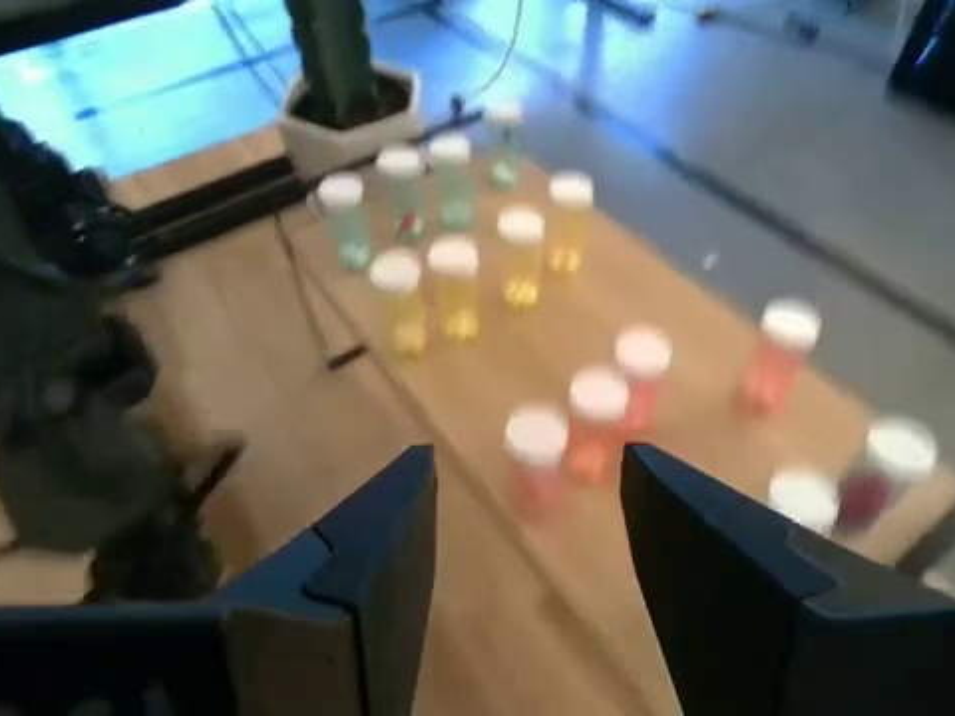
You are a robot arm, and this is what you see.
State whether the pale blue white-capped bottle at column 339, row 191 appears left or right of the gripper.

Left.

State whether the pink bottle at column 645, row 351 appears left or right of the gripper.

Right.

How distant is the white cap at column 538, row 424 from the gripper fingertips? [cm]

16.6 cm.

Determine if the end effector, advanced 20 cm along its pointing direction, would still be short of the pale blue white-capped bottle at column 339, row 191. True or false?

True.

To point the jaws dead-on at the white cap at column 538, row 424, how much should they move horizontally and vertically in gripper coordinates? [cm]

Right 1.4 cm / down 6.8 cm.

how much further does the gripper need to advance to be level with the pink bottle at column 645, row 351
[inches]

7.4 in.

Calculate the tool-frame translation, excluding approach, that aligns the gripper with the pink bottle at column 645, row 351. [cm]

Right 6.7 cm / down 4.8 cm.

